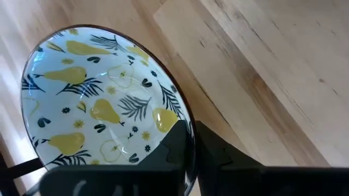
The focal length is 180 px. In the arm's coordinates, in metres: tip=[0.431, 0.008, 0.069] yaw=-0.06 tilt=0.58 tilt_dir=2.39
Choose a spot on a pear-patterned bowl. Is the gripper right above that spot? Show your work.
Pear-patterned bowl: pixel (104, 109)
Spot straight below the gripper: (211, 122)
Offset right in the image ≈ -0.084 m
Offset up in the image ≈ 0.012 m
Image right, in the arm's axes = (cos(yaw), sin(yaw)) = (cos(-0.06), sin(-0.06)) = (0.998, -0.060)
Image up, in the arm's axes = (-sin(yaw), cos(yaw)) = (0.060, 0.998)
Move = offset right * image right + offset up * image up = -0.084 * (0.998, -0.060) + 0.012 * (0.060, 0.998) = (-0.083, 0.017) m
New position = tip + move = (0.431, 0.008) + (-0.083, 0.017) = (0.348, 0.025) m
Distance to move = sqrt((-0.083)^2 + 0.017^2) = 0.085 m
Lined up (within 0.02 m)? 0.085 >= 0.02, so no
